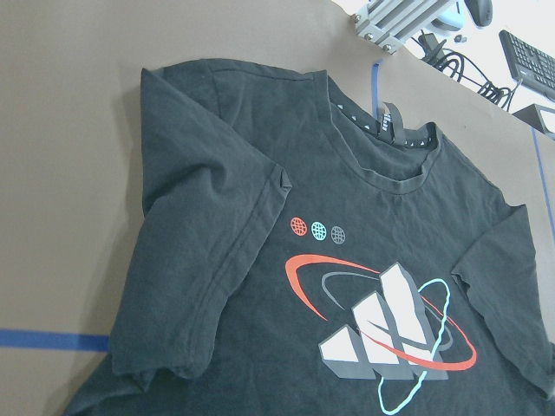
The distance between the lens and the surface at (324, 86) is 41.7 cm.
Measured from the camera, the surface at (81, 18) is 30.8 cm away.
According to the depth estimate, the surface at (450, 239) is 48.3 cm from the camera.
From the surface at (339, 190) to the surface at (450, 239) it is 17.5 cm.
